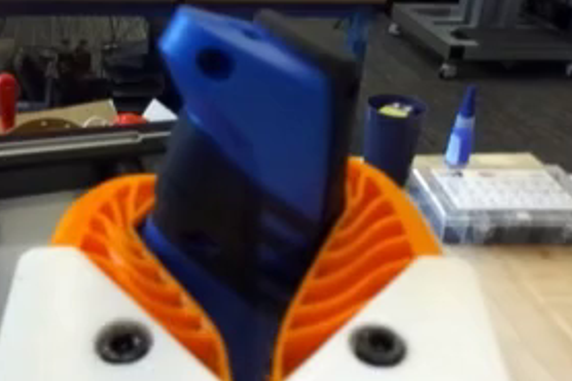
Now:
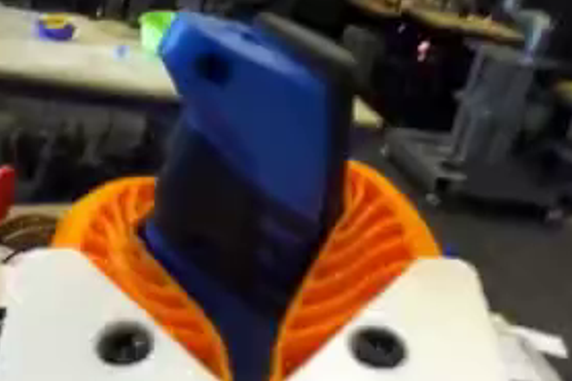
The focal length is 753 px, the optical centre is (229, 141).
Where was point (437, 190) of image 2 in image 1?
[451, 58]
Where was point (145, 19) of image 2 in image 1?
out of view
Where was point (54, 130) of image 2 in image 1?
[57, 50]
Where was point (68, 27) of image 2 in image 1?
out of view
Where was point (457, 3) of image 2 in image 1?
out of view
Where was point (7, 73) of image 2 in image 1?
out of view
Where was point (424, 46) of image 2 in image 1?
out of view
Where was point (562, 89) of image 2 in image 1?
out of view
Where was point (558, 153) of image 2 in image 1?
out of view
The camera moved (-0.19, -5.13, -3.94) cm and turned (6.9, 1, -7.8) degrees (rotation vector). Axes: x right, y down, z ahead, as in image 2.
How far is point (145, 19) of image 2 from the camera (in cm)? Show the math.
Match in image 1: out of view, so can't triangulate
Depth by eye ≈ 272.2 cm
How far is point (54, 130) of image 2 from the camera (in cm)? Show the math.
Match in image 1: (57, 50)
Lens distortion: small
Corrected for the turn = (57, 50) rotated by (-6.9, -1, 7.8) degrees = (53, 117)
Parallax in y = 117 − 130 = -13 px
Pixels from centre = 117 − 141 = -24 px
Depth = (focal length × move down − pixels from centre × move ahead) / parallax = (753 × (-5.13) − (-24) × (-3.94)) / (-13) = (-3862.89 − 94.56) / (-13) = -3957.45 / (-13) = 304.4 cm
